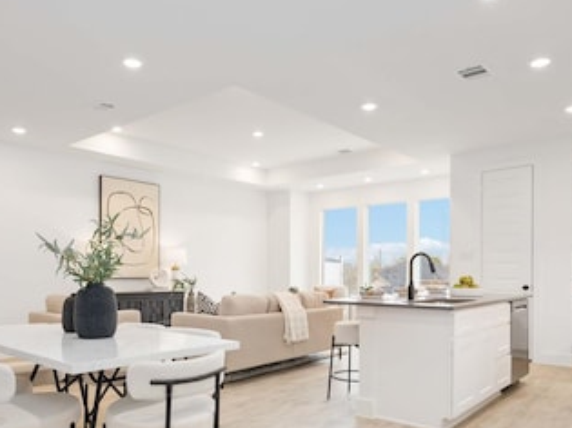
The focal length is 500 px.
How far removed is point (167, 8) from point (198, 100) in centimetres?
254

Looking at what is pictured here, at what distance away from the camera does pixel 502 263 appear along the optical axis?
664 centimetres

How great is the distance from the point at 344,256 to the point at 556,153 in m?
4.73

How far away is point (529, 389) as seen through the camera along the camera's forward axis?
4.66 meters

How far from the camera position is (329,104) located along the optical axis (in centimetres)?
520

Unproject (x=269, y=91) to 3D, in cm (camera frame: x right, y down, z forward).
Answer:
(-16, -111, 486)

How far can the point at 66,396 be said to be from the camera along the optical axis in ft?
7.66

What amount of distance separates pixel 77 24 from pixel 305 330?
11.9ft

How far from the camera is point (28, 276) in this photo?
660 centimetres

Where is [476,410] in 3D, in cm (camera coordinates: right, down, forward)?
(152, 158, 381)

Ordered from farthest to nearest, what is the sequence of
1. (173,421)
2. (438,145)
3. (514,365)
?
(438,145)
(514,365)
(173,421)

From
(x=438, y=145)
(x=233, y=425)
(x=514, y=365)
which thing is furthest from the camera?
(x=438, y=145)

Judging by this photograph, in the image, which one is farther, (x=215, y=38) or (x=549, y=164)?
(x=549, y=164)

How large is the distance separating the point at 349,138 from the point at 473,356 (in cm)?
459

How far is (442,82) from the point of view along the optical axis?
4615 mm

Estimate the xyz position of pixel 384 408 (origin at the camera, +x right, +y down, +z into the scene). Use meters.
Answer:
(0.75, 1.49, 3.62)

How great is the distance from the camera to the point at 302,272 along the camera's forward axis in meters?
10.3

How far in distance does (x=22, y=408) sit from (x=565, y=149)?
21.1 ft

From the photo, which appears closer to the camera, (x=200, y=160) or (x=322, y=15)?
(x=322, y=15)

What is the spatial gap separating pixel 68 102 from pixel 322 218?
627 cm

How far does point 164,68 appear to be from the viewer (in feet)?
14.2

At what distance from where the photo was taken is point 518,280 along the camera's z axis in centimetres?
647

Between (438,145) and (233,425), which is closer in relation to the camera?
(233,425)
